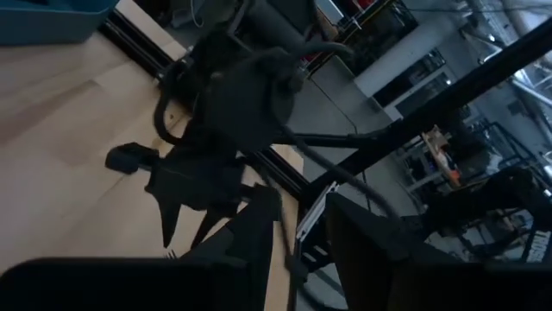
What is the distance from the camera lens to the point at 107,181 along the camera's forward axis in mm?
373

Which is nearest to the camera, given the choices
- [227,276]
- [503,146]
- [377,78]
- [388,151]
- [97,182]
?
[227,276]

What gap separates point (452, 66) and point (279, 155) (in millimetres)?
5306

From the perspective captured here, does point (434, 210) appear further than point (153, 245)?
Yes

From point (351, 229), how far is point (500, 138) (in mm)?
5237

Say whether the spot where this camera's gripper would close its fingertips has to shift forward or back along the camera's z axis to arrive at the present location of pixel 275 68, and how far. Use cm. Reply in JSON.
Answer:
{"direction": "forward", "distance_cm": 10.1}

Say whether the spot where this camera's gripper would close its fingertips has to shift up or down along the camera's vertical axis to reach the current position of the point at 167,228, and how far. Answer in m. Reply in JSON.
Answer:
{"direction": "down", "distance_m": 0.058}

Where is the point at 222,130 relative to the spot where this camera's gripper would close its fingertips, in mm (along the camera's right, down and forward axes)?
(-52, -40, 103)

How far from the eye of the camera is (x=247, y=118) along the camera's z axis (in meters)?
0.214

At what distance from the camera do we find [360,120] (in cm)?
480.1

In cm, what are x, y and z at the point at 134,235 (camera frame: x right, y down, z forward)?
(-18.6, 9.9, 35.8)

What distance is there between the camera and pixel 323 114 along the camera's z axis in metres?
4.041

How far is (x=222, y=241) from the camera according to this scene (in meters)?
0.066

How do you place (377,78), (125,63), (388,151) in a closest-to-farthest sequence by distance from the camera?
1. (125,63)
2. (388,151)
3. (377,78)

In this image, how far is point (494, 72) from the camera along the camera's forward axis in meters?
0.477

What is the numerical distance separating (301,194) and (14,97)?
1.776ft

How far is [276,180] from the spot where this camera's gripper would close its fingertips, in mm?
558

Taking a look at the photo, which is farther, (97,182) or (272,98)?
(97,182)

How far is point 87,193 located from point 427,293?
1.311 ft

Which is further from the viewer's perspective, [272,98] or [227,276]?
[272,98]

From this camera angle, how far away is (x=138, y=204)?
38.7 centimetres

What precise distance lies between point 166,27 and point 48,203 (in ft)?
8.600

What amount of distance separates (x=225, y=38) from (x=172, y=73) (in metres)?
0.360

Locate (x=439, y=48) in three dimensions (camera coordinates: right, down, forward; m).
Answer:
(2.771, -1.875, 4.742)

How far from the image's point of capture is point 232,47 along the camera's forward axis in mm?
250

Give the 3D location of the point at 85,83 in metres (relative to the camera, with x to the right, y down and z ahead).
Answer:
(-0.303, -0.118, 0.436)

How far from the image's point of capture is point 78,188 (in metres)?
0.341
